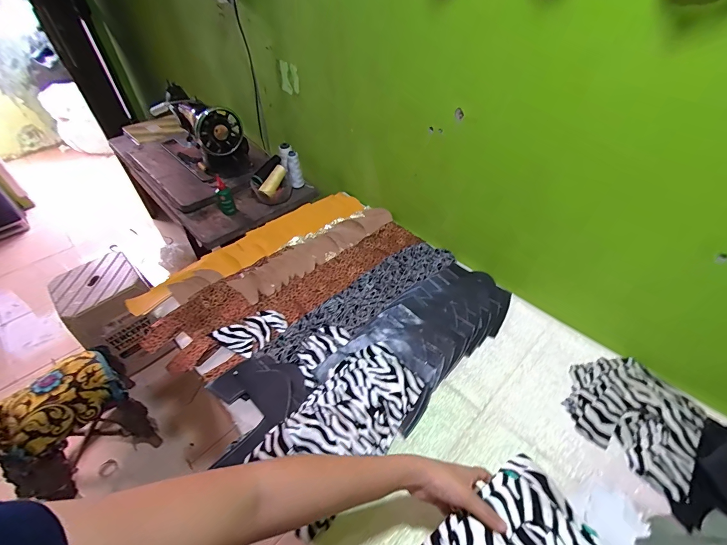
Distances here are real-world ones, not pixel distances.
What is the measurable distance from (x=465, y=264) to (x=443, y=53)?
451 millimetres

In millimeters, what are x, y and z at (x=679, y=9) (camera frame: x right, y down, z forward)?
(364, -302, 398)

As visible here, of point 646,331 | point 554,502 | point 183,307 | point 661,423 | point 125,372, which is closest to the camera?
point 554,502

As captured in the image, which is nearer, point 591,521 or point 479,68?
point 591,521

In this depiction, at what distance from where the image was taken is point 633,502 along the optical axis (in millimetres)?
500

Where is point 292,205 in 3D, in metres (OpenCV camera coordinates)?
(-0.222, -0.210, 1.085)

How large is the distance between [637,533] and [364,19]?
3.369ft

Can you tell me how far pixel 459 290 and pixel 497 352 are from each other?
0.511ft

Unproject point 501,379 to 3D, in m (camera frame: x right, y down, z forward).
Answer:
(0.259, 0.201, 0.651)

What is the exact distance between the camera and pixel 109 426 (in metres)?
1.283

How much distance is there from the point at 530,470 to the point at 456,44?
2.233 ft

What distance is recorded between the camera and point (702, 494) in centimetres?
49.3

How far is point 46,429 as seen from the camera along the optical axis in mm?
1009

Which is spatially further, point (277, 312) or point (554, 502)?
point (277, 312)

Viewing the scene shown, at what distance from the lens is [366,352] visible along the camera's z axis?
2.163 feet

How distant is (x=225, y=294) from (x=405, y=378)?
1.481 ft

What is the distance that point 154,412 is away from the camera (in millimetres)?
1387

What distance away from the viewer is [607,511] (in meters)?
0.482

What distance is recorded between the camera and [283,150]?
110.8 centimetres

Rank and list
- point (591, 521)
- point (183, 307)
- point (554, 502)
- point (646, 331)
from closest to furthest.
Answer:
point (554, 502) → point (591, 521) → point (646, 331) → point (183, 307)

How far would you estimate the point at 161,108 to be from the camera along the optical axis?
124.7 centimetres

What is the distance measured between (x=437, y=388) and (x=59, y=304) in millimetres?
1445

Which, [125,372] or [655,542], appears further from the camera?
[125,372]
